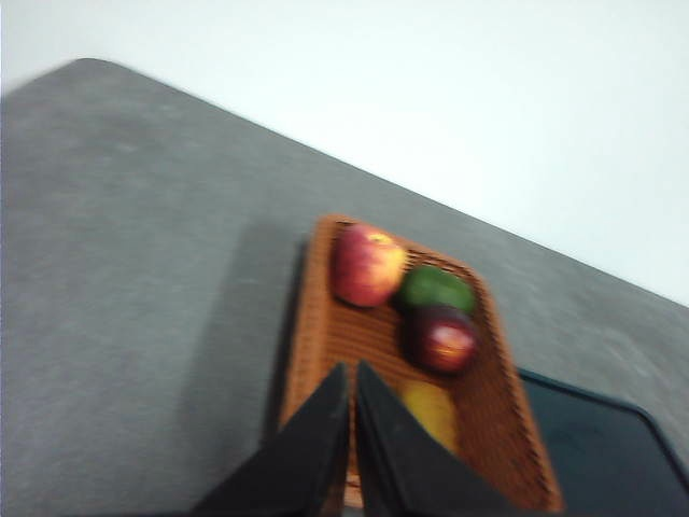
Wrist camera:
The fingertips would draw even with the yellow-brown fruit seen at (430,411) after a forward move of 0.174 metres.
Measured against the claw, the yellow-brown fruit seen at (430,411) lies right.
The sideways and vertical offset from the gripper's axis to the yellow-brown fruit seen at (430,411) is 0.052 metres right and 0.146 metres down.
